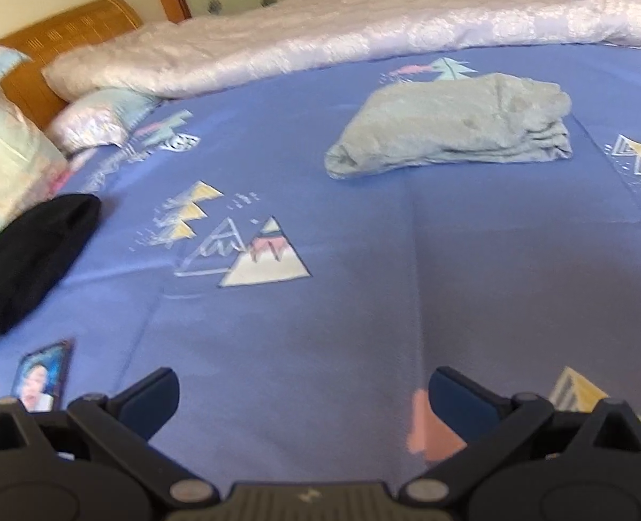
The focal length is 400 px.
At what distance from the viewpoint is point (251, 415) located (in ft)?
0.814

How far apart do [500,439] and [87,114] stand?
1.077 metres

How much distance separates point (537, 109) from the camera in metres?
0.384

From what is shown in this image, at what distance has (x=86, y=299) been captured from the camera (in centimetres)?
40.3

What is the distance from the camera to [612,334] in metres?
0.222

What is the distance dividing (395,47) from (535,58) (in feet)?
1.016

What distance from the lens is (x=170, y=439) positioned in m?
0.244

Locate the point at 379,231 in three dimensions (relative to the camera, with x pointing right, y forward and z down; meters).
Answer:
(0.055, 0.369, -0.028)

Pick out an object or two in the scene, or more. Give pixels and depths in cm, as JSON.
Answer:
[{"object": "grey pants", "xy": [452, 133], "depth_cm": 42.0}, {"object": "blue patterned sheet", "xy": [352, 285], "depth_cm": 32.4}]

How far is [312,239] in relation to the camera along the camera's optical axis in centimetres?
38.5

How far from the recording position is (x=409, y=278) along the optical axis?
315 millimetres

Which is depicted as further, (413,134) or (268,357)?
(413,134)

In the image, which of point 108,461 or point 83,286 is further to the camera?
point 83,286

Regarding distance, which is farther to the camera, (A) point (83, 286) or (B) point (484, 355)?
(A) point (83, 286)

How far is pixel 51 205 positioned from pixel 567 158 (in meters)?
0.722

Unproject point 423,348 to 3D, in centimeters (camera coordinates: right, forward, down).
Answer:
(7.0, 26.1, 5.9)

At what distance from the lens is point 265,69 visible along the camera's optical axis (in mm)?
877

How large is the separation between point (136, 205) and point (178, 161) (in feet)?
0.397
